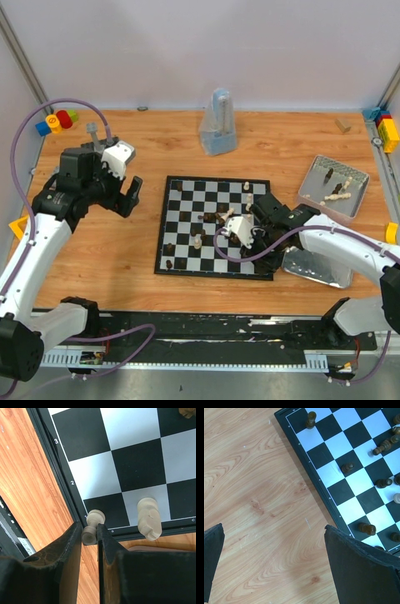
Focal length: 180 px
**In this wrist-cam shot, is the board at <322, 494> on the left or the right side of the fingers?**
Right

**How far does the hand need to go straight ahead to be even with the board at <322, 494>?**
12.6 cm

